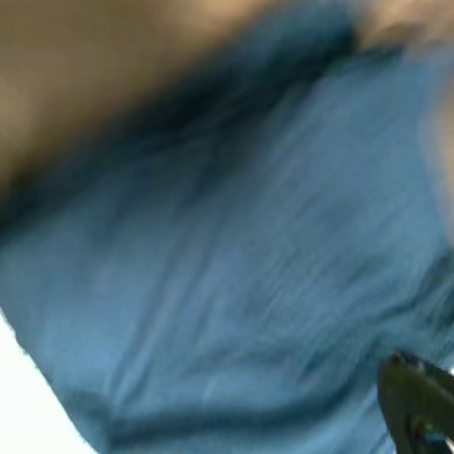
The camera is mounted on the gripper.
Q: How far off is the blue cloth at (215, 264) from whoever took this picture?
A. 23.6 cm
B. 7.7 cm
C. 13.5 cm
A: A. 23.6 cm
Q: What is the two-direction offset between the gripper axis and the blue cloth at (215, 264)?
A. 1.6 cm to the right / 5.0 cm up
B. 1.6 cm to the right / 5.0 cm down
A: B. 1.6 cm to the right / 5.0 cm down
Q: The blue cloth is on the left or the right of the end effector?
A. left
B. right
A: B. right
